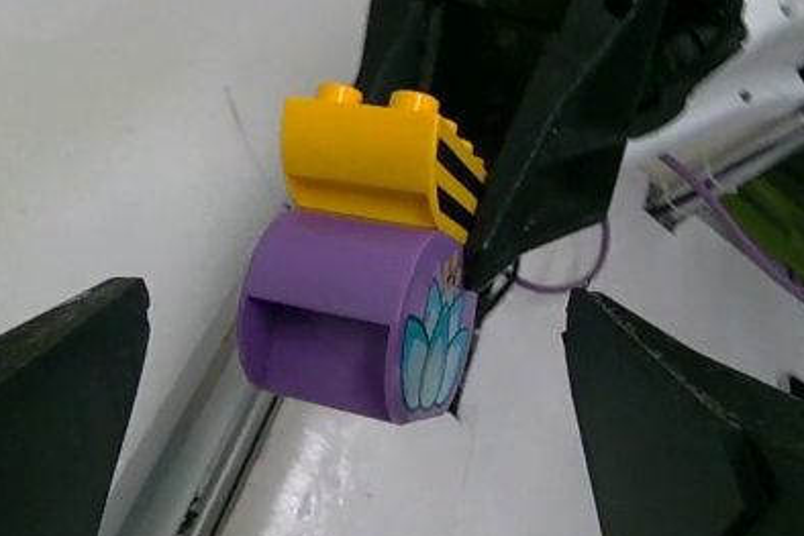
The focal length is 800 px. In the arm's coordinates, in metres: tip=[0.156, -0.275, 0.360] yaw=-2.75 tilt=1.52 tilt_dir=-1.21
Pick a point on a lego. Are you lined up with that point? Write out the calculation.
Lego: pixel (394, 164)
Spot straight below the gripper: (351, 302)
Offset right in the image ≈ -0.001 m
Offset up in the image ≈ 0.022 m
Image right, in the arm's axes = (cos(yaw), sin(yaw)) = (cos(-2.75), sin(-2.75)) = (-0.924, -0.382)
Image up, in the arm's axes = (-sin(yaw), cos(yaw)) = (0.382, -0.924)
Move = offset right × image right + offset up × image up = -0.001 × (-0.924, -0.382) + 0.022 × (0.382, -0.924) = (0.009, -0.020) m
Target = tip + move = (0.156, -0.275) + (0.009, -0.020) = (0.165, -0.295) m
Length of the move = √(0.009² + (-0.020)²) = 0.022 m
Lined up (within 0.02 m)? 0.022 ≥ 0.02, so no
